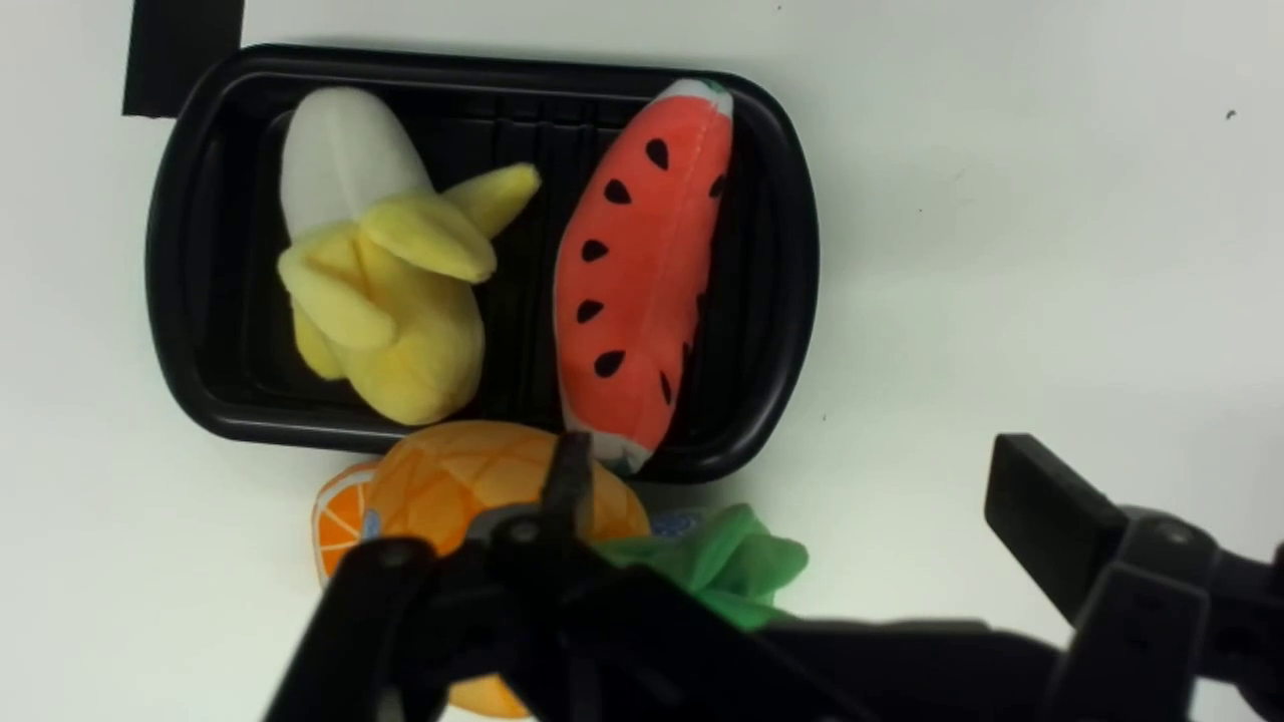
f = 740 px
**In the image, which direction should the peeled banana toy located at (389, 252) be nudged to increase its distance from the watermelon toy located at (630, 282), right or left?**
left

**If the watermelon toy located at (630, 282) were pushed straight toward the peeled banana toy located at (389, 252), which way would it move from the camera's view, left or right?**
left

